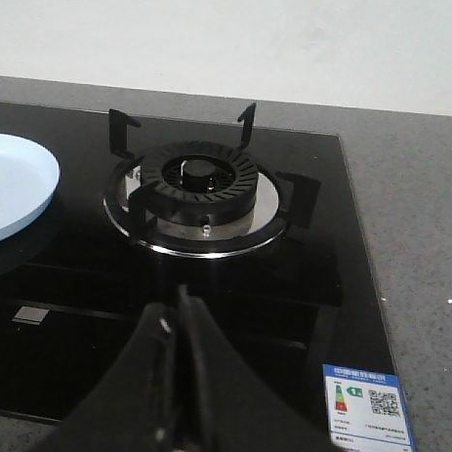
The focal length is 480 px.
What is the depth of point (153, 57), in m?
0.674
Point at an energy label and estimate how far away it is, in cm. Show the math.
Location: (364, 404)
Opposite edges: (326, 408), (405, 408)
Size in pixels = 405 − 326 = 79 px
Physical size ≈ 4.7 cm
Distance = focal length × physical size / size in pixels = 480 × 4.7 / 79 = 28.6 cm
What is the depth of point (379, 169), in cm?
53.3
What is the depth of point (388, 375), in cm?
30.6
